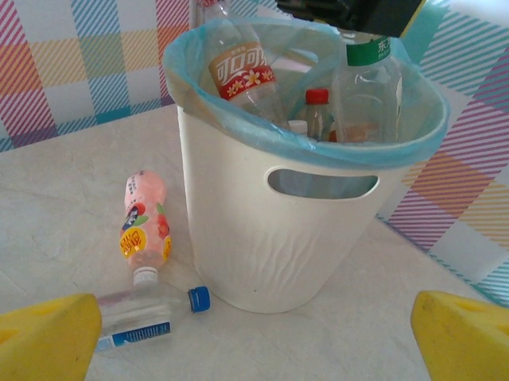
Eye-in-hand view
Prompt: If the wrist camera rolled 180 degrees about its lens axis, on which side of the red cap at column 316, row 97 would the pink bottle at column 145, row 230 appear, right or left?
Response: right

Prompt: To protect a centred gripper from the pink bottle at column 145, row 230, on which side should a bumper pad go, left or right?
Response: left

